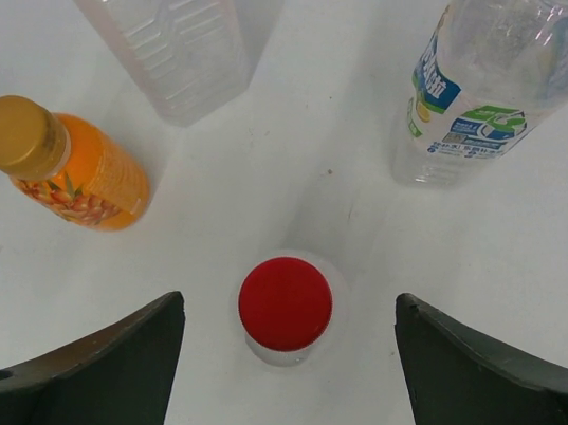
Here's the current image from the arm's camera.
- Which thirds line would the large bottle at (x=504, y=62) have to cross the centre of the frame to reach: left or right?
= left
- To focus on the red cap at (x=285, y=295) instead of the small bottle at (x=55, y=155), should a photographer set the lens nearer or farther?
= nearer
- Moving a pointer rightward across the image, is the red cap at (x=285, y=295) reached after the large bottle at (x=504, y=62)?
= no
- A sideways reach starts at the red cap at (x=285, y=295) and ends at the small bottle at (x=55, y=155). Which image direction is that, right or left?
= left
- Which side of the small bottle at (x=55, y=155) is its far side from the gripper, left or right, as the camera sees it?
= left
